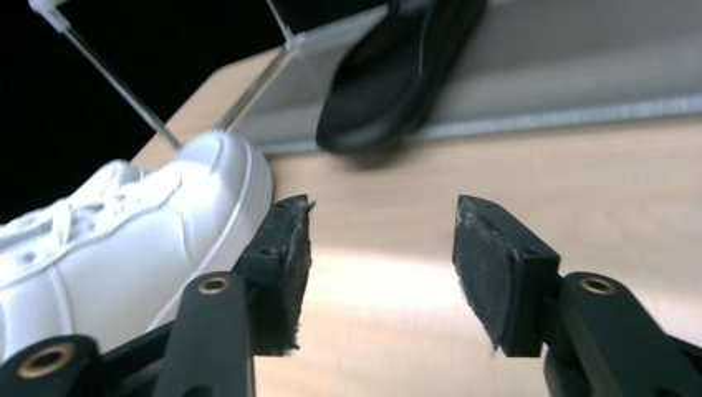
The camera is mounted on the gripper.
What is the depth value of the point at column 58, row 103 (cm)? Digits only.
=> 113.9
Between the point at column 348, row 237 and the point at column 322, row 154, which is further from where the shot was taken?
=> point at column 322, row 154
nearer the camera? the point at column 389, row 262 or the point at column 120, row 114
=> point at column 389, row 262
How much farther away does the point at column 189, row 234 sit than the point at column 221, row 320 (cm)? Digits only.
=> 17.0
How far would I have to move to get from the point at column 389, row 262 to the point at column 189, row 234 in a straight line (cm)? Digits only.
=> 12.8
